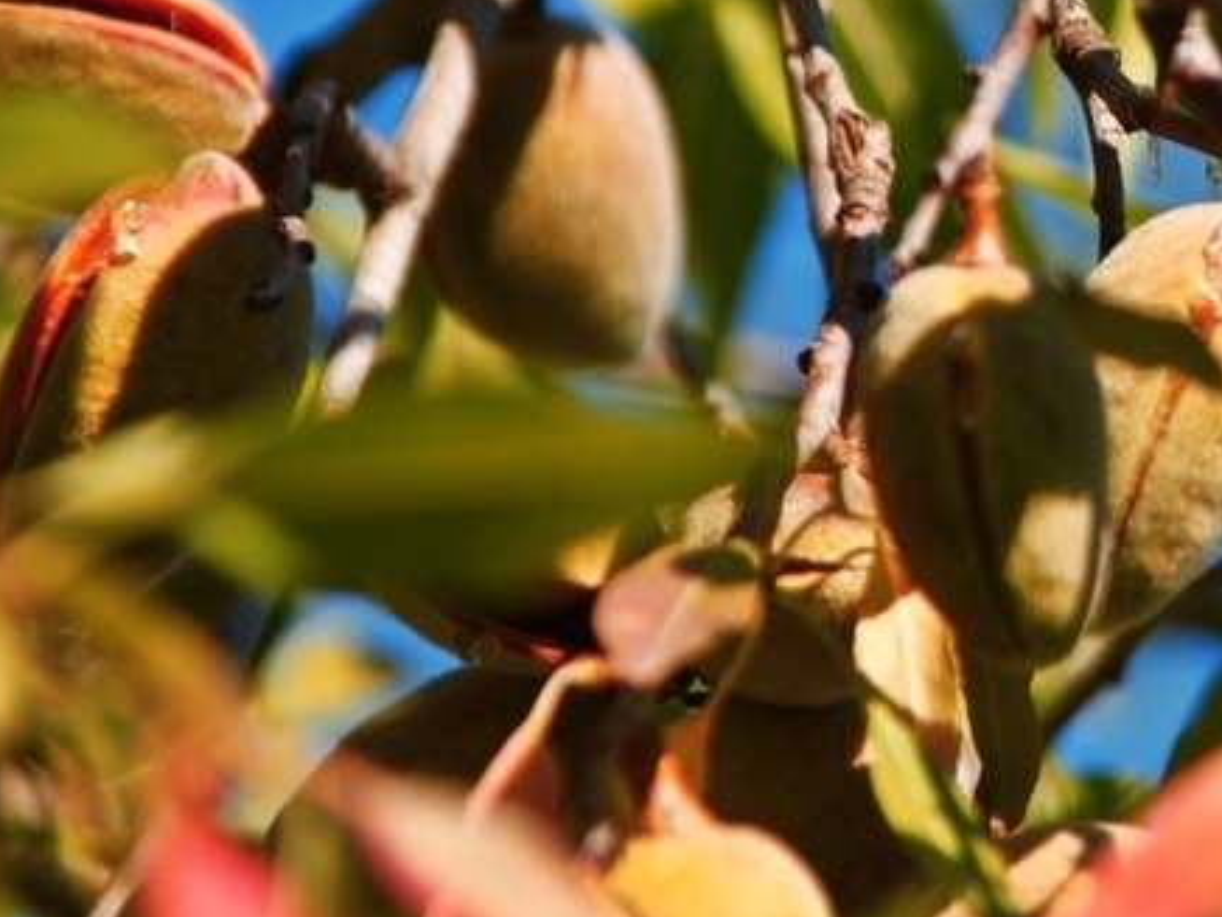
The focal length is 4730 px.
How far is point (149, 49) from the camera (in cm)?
48.4
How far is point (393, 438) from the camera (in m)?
0.33
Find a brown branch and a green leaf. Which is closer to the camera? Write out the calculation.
Brown branch: at (814, 74), depth ≈ 46.2 cm
Green leaf: at (477, 483), depth ≈ 33.4 cm
Depths: 33.4 < 46.2
Closer: green leaf
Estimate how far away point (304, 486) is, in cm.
33.1
